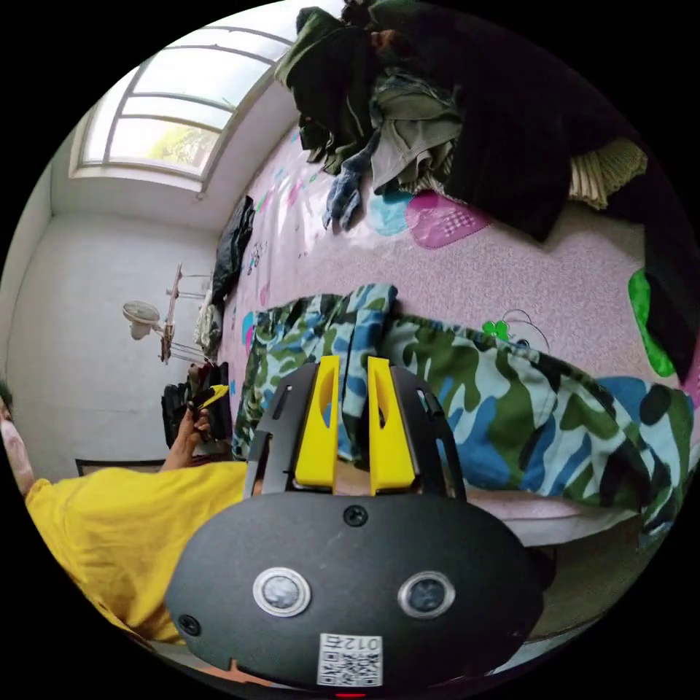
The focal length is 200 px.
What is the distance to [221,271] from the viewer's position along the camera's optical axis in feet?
3.291

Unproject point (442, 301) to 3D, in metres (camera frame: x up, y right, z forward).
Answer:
(0.073, 0.122, 0.254)

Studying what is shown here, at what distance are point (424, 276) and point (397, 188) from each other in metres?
0.203

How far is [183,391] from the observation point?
122.2 cm

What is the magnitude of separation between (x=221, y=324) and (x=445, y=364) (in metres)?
1.381

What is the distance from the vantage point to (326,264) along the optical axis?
43.2 centimetres

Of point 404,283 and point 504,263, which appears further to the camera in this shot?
point 404,283

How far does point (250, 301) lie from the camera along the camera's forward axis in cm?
78.5

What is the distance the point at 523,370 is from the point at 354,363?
0.648ft

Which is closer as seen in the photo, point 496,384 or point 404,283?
point 496,384

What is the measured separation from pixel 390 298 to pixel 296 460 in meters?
0.257

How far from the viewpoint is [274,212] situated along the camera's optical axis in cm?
74.6

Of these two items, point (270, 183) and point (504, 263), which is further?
point (270, 183)

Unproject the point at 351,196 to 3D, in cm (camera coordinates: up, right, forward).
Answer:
(35.1, -0.1, 37.0)

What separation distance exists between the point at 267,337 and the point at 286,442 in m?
0.529

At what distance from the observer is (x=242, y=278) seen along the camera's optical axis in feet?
3.063

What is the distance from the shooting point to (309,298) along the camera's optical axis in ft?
1.428

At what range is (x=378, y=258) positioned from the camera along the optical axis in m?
0.332

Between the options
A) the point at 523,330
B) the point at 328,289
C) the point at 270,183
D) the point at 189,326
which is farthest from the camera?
the point at 189,326

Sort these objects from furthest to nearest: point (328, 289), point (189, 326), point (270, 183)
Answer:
1. point (189, 326)
2. point (270, 183)
3. point (328, 289)

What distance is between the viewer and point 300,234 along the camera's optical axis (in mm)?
539

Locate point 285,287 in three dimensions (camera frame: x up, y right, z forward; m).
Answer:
(0.199, -0.195, 0.558)

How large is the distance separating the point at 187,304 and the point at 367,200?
2235 millimetres
